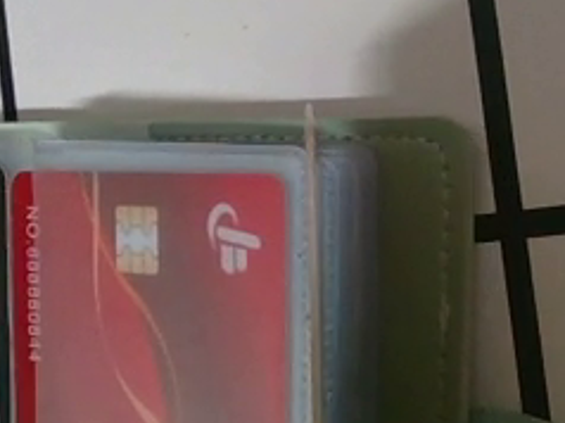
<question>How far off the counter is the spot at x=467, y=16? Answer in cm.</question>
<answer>0.0cm</answer>
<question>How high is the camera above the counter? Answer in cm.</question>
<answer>12.7cm</answer>
